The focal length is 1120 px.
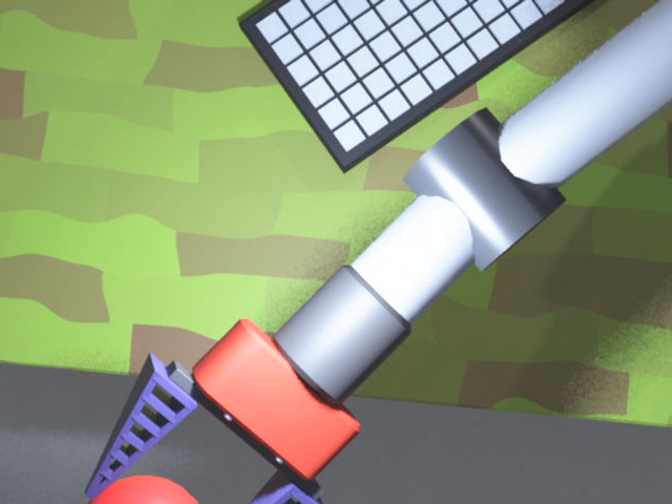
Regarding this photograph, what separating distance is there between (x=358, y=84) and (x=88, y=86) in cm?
19.4

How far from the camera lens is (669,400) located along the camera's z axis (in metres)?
0.760

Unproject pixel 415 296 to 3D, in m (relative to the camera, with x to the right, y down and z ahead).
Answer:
(0.036, 0.020, 0.511)

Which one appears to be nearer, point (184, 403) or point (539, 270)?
point (184, 403)

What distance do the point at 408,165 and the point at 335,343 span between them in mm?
304

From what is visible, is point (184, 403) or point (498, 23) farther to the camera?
point (498, 23)

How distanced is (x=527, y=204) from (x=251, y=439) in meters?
0.169

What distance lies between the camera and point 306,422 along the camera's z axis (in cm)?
52.0

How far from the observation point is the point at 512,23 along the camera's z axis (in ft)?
2.556

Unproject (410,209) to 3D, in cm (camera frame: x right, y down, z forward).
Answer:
(3.5, -2.0, 52.0)

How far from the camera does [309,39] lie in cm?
78.3

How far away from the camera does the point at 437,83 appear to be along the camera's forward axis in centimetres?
77.6

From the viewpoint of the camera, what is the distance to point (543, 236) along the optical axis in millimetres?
777

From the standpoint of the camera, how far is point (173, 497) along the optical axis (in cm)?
51.5

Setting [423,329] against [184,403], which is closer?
[184,403]

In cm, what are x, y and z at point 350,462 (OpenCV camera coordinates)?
(1.8, 26.3, 139.4)

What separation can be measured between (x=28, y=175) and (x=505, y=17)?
1.162 ft

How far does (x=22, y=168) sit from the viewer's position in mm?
797

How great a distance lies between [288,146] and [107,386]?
2.356ft

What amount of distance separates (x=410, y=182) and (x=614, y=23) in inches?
13.46

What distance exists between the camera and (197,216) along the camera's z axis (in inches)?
31.02
